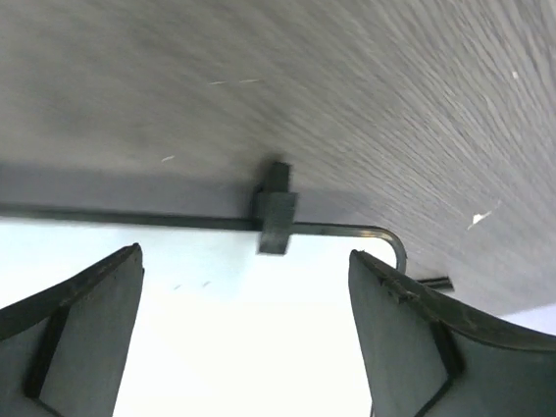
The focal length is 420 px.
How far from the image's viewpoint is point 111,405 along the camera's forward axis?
0.113 m

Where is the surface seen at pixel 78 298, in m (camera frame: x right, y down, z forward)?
(-0.044, 0.020, 0.092)

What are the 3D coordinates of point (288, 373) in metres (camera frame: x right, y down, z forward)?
(0.005, 0.085, 0.219)

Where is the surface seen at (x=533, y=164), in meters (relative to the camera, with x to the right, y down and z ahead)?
(0.131, -0.023, 0.226)

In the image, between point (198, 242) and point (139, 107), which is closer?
point (139, 107)

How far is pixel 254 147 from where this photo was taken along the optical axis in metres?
0.185

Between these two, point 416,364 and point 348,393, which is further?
point 348,393

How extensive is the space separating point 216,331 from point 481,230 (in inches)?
7.79

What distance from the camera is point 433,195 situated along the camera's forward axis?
24.4cm

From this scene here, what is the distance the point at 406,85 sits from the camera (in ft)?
0.531

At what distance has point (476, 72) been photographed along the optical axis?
0.525 ft

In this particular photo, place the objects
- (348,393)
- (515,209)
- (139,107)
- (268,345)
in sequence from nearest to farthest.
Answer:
(139,107)
(268,345)
(348,393)
(515,209)

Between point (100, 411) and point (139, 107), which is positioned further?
point (139, 107)

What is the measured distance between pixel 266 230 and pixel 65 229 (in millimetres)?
85

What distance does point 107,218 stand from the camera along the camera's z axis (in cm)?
17.6

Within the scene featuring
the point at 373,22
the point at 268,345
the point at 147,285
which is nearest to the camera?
the point at 373,22

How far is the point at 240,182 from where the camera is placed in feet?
0.683

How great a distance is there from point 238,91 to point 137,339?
0.391 ft

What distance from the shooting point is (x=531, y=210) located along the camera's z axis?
277mm

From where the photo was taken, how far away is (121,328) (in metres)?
0.120

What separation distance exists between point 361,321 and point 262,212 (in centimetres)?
7.5

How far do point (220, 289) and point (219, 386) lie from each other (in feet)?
0.164

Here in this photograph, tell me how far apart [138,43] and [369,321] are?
4.31 inches
